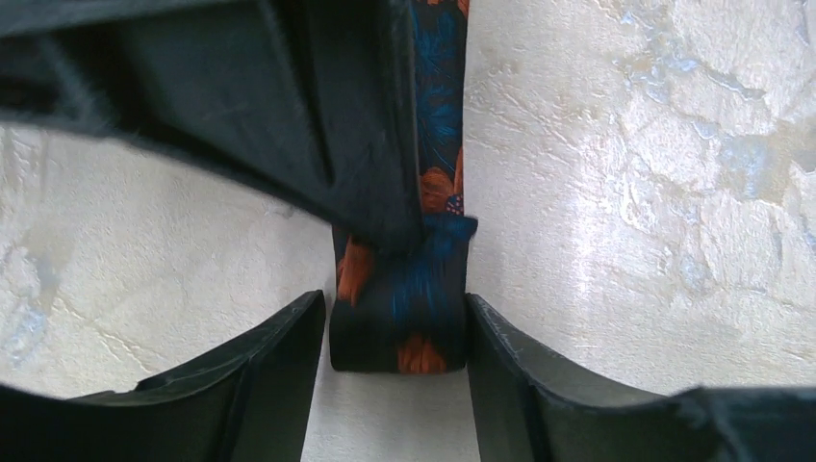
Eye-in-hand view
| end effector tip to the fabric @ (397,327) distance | 0.02 m |
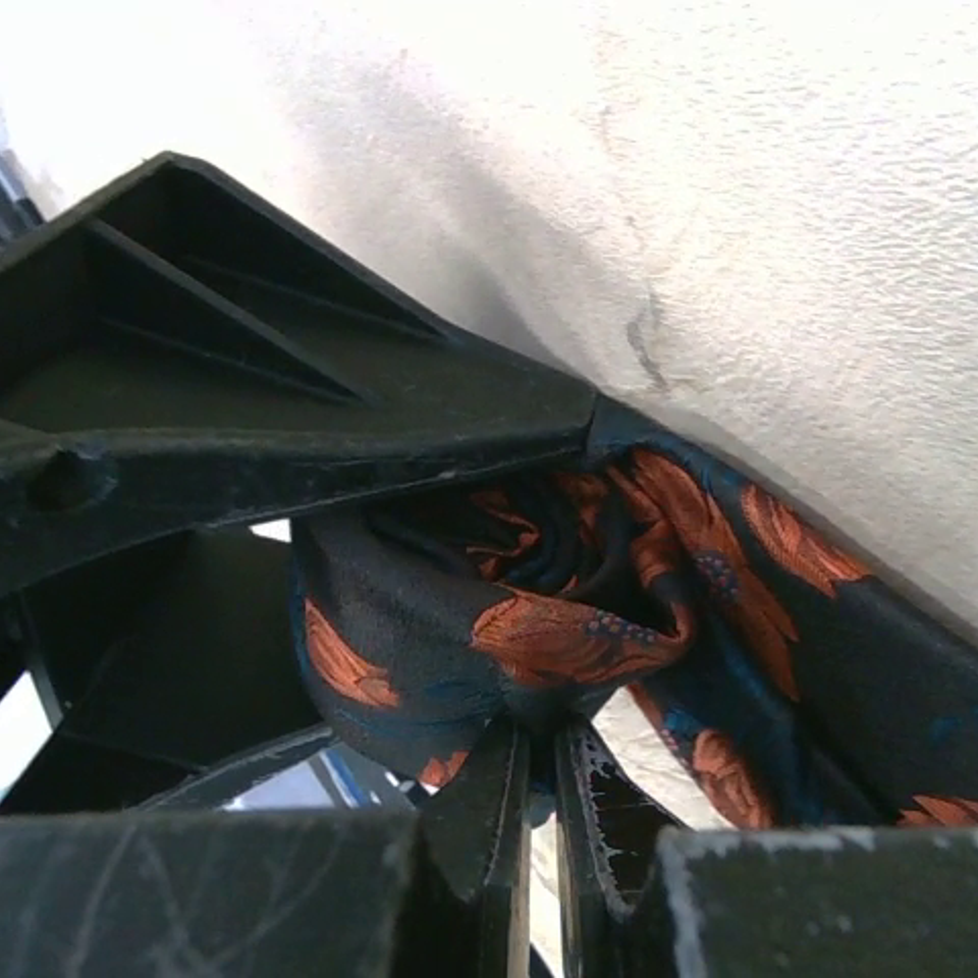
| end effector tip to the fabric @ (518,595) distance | 0.03 m |
